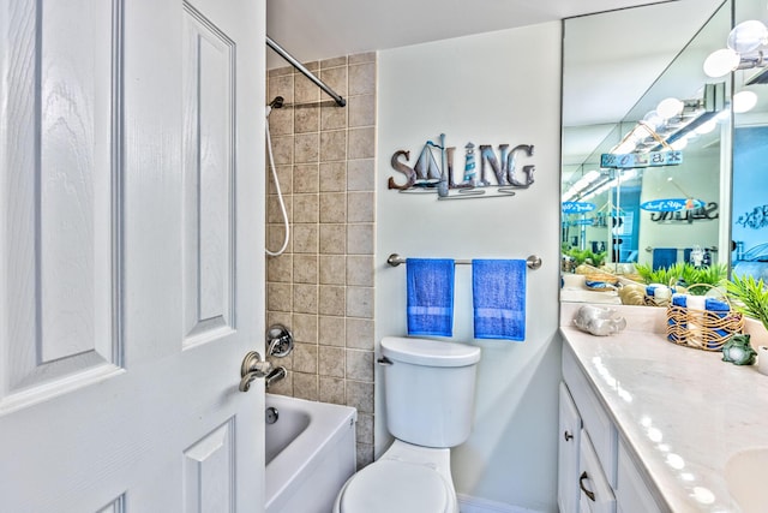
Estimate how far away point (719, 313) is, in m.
1.238
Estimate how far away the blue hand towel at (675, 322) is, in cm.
132.9
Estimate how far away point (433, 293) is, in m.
1.628
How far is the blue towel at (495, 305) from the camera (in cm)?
154.8
